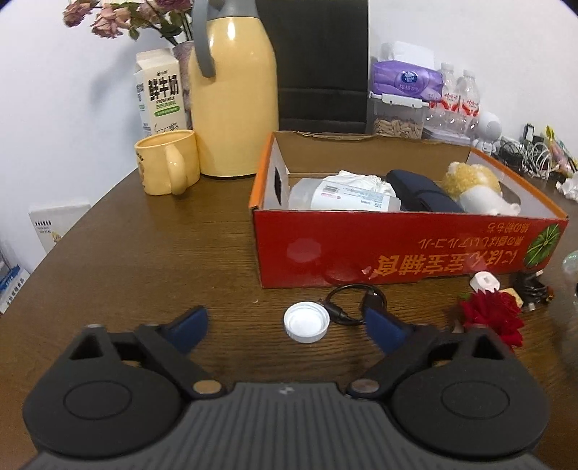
> Give me the range from the camera to pixel 238,369.
15.3 cm
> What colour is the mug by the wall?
The mug is yellow.
> Which has more distance from the camera: pixel 152,179 or pixel 113,122?
Pixel 113,122
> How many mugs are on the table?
There is one mug.
> Checking: how far is the white cap located at 305,322 from my camera right now?
17.4 cm
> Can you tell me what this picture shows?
A dark gripper reaches over a brown wooden table with a red-sided open box full of assorted items, small objects in front of it, and a yellow mug, a tall yellow jug, a carton and some flowers behind.
